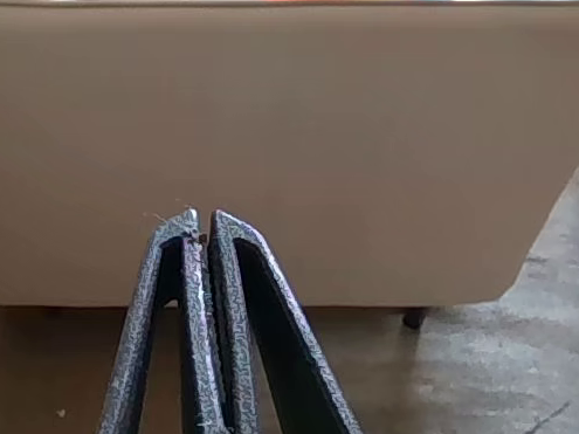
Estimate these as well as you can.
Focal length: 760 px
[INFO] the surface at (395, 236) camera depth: 1.140 m
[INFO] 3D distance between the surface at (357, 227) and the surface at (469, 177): 0.158 m
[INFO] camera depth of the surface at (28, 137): 0.905 m
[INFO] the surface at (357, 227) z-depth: 1.111 m
